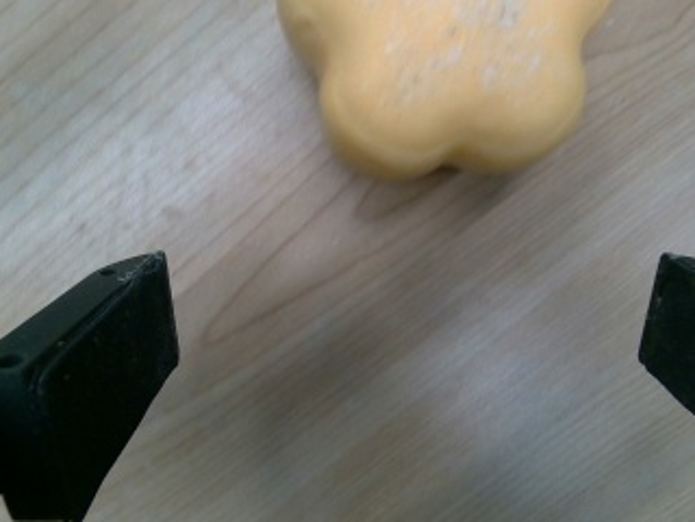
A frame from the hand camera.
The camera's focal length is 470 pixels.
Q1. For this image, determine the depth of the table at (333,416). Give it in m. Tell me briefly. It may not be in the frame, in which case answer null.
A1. 0.123 meters, roughly.

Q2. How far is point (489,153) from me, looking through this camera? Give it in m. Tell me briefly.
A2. 0.088 meters, roughly.

